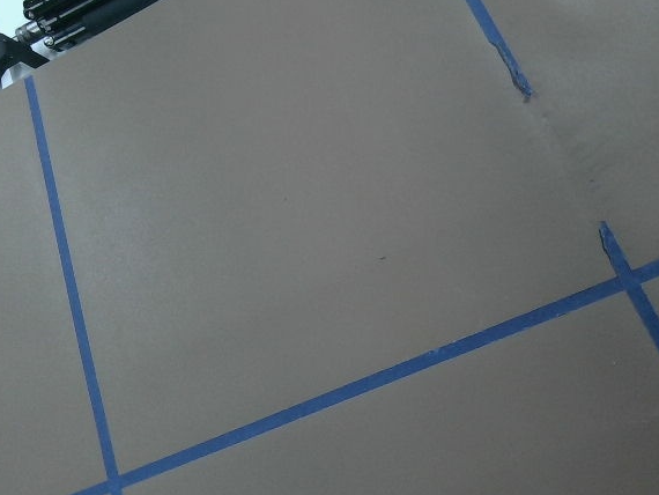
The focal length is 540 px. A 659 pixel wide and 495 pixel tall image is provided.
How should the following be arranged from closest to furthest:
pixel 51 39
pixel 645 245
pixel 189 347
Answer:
pixel 645 245 → pixel 189 347 → pixel 51 39

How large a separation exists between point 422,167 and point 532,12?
14.6cm

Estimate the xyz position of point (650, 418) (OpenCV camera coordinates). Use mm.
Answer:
(199, 106, 329)

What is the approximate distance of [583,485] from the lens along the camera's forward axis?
0.33 m

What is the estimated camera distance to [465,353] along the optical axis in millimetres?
368

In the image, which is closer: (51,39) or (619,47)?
(619,47)

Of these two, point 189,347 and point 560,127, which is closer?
point 560,127

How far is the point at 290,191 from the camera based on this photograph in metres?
0.43

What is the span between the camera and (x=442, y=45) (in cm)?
42.6

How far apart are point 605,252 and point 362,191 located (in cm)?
17.6

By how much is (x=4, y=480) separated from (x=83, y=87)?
1.177 ft

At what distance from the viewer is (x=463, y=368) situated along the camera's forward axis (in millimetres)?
366

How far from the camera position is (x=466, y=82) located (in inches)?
16.27

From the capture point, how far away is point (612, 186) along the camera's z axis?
36.6 centimetres

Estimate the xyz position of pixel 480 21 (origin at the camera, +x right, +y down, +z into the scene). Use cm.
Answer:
(11.8, -17.6, 42.2)

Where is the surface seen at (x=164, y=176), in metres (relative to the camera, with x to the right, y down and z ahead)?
(-0.143, -0.062, 0.472)

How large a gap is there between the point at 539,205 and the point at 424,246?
8.5cm

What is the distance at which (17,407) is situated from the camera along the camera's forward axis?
0.46m

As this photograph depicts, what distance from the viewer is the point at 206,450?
0.41m

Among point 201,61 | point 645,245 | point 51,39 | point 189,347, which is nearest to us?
point 645,245

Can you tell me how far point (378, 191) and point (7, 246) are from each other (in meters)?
0.35

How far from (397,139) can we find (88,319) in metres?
0.30

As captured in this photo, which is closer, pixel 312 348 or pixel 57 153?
pixel 312 348
